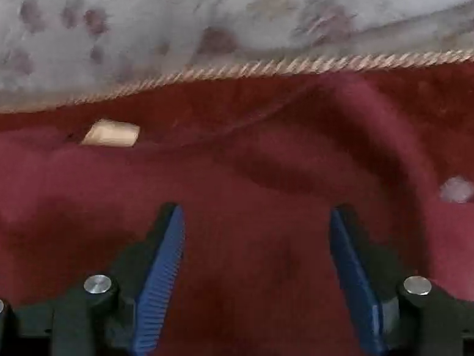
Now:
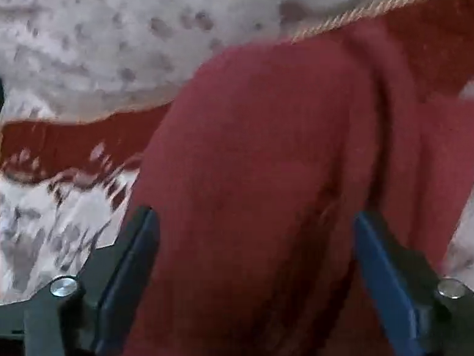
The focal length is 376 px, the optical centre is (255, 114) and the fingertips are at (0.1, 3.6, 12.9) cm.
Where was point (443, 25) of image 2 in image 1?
[410, 103]
